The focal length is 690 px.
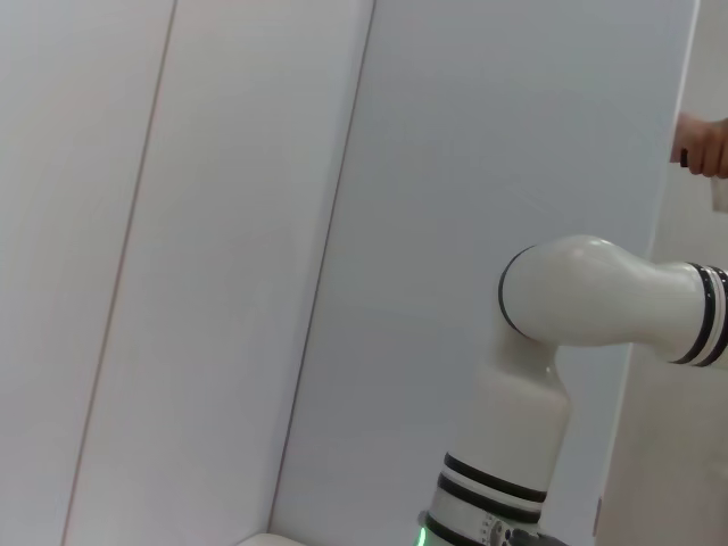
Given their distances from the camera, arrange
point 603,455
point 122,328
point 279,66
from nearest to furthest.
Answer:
1. point 122,328
2. point 279,66
3. point 603,455

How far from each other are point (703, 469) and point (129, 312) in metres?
1.481

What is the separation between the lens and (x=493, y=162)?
0.828 m

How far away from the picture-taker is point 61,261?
479 mm

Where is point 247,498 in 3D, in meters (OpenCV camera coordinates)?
(-0.129, 0.265, 0.826)

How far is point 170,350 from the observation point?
62.0 cm

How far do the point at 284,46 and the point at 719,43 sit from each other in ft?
4.779

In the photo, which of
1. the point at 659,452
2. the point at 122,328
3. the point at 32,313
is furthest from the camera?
the point at 659,452

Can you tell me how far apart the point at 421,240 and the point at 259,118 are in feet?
0.871

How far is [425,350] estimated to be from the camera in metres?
0.844

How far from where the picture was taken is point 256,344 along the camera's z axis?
0.767 m

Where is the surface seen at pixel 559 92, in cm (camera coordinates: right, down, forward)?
(23.6, -21.4, 81.2)

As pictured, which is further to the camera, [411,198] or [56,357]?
[411,198]

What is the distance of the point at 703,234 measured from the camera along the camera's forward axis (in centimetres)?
173.3

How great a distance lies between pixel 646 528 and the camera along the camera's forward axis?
1.607 metres

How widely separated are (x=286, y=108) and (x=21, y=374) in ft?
1.263

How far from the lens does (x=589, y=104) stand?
31.63 inches

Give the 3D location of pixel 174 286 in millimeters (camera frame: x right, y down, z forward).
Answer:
(-159, 9, 606)

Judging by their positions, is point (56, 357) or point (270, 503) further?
point (270, 503)

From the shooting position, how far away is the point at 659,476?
1.595 meters

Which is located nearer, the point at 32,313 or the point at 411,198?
the point at 32,313

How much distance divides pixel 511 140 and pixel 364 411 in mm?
374

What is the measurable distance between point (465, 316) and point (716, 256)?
1174 mm
